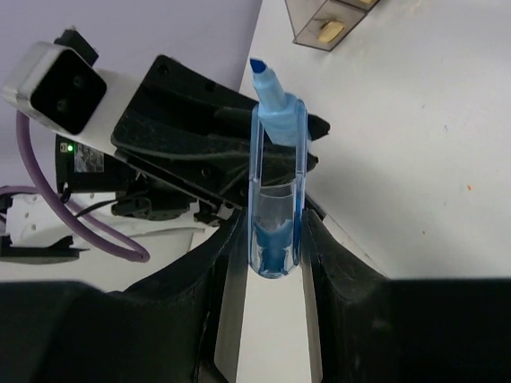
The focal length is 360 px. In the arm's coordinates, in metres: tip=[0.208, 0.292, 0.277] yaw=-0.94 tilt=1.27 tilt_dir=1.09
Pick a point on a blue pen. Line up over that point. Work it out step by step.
Blue pen: pixel (280, 114)
Going straight down, the gripper lands at: (276, 216)
Gap right in the image ≈ -0.005 m
Gap up in the image ≈ 0.047 m
Image right, in the arm's axes = (cos(yaw), sin(yaw)) = (cos(-0.94), sin(-0.94)) = (0.590, -0.808)
Image up, in the arm's axes = (-sin(yaw), cos(yaw)) = (0.808, 0.590)
Move = gap right × image right + gap up × image up = -0.005 × (0.590, -0.808) + 0.047 × (0.808, 0.590) = (0.035, 0.032) m
Target = tip + move = (0.208, 0.292) + (0.035, 0.032) = (0.243, 0.324) m
Length of the move = √(0.035² + 0.032²) = 0.047 m
Lined up before the move (within 0.02 m)? 0.047 ≥ 0.02, so no
